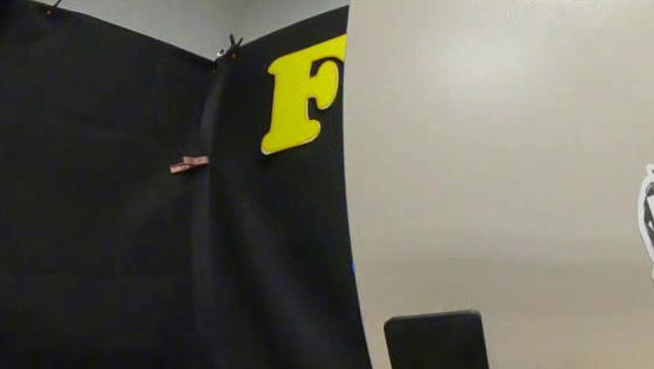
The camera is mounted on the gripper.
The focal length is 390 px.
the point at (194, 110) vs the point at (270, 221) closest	point at (270, 221)
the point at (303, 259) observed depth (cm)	79.6
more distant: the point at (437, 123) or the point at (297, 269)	point at (297, 269)
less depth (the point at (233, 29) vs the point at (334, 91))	point at (334, 91)
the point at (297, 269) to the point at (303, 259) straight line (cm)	2.9
